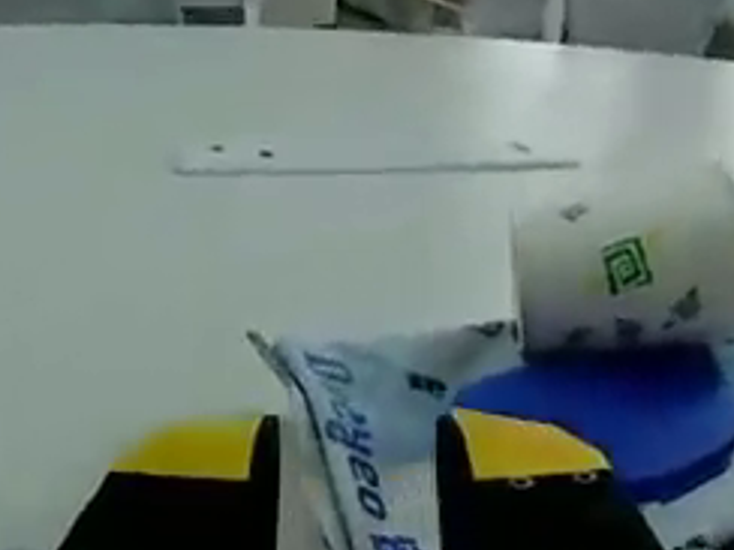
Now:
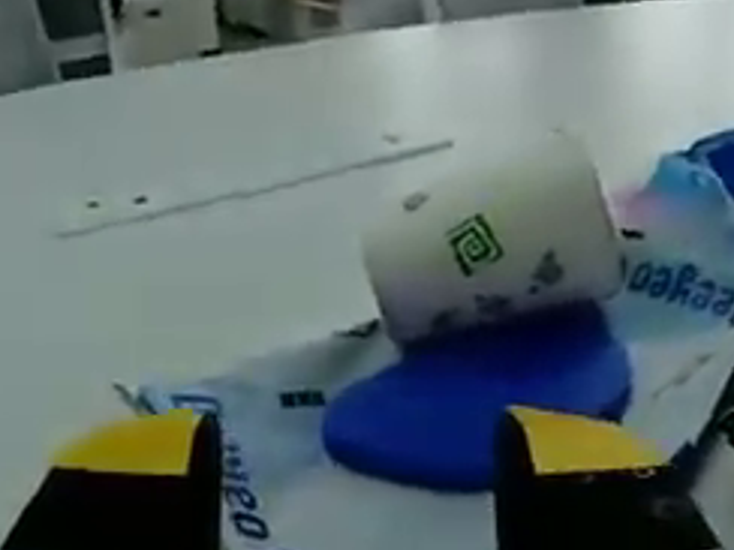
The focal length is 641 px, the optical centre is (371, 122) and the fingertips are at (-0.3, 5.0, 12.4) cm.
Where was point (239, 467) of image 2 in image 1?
[366, 440]
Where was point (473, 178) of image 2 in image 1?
[631, 201]
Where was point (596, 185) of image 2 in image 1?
out of view
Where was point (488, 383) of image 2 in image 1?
[610, 405]
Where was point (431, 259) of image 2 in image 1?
[581, 273]
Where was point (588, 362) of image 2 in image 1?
[701, 403]
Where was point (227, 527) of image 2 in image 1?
[351, 503]
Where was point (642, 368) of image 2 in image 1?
out of view
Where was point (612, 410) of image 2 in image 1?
[718, 454]
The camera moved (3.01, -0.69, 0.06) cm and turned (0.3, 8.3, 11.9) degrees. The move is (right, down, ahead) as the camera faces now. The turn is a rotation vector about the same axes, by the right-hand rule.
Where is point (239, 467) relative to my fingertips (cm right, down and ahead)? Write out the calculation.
Match in image 1: (366, 440)
Lens distortion: too large to triangulate
Depth by eye: about 15.5 cm
Right of the camera: about -3.6 cm
Down from the camera: about 9.5 cm
Offset = (right, down, depth) - fingertips = (-3.6, 9.5, 15.5) - (-0.3, 5.0, 12.4) = (-3.3, 4.5, 3.1) cm
If I closed now, would that point be between the fingertips? no
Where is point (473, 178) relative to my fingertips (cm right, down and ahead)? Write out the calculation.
Match in image 1: (631, 201)
Lens distortion: too large to triangulate
Depth by eye: about 21.9 cm
Right of the camera = (x - centre x) * depth / focal length = (473 - 371) * 21.9 / 641 = 3.5 cm
Down from the camera = (y - centre y) * depth / focal length = (178 - 122) * 21.9 / 641 = 1.9 cm
Offset = (right, down, depth) - fingertips = (3.5, 1.9, 21.9) - (-0.3, 5.0, 12.4) = (3.8, -3.1, 9.5) cm
If I closed now, would that point be between the fingertips? no
